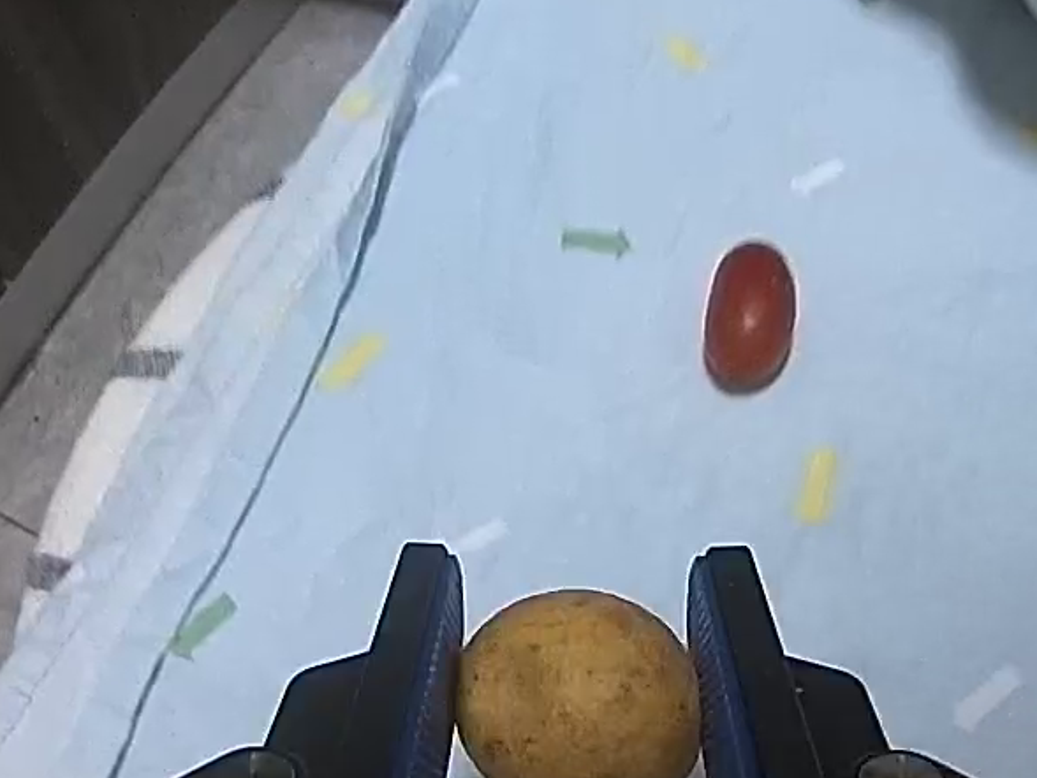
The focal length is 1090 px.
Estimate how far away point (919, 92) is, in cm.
25.1
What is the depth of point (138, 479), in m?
0.21
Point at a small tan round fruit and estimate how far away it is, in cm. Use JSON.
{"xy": [580, 704], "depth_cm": 9.8}
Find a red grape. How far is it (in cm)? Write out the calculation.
Pixel: (749, 312)
Endpoints: (739, 395), (761, 242)
Span in the image = √((761 - 739)² + (395 - 242)²) = 155 px
True span ≈ 3.1 cm
Distance from the camera = focal length × true span / span in the image = 1090 × 3.1 / 155 = 21.8 cm
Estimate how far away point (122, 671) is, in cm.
18.0
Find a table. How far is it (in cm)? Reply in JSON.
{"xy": [1025, 514], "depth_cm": 18.6}
